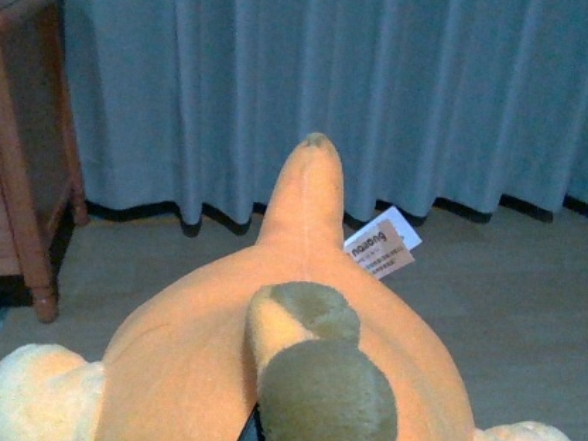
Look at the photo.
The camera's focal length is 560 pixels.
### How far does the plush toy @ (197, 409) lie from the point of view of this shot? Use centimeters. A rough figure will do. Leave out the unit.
10

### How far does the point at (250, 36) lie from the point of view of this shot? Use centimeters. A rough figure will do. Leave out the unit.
108

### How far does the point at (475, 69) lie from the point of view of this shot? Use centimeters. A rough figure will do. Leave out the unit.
123

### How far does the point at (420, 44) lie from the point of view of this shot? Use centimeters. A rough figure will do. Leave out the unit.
119

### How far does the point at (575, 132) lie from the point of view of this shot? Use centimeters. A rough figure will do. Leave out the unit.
128

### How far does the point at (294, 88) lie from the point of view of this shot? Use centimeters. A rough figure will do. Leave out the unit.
121

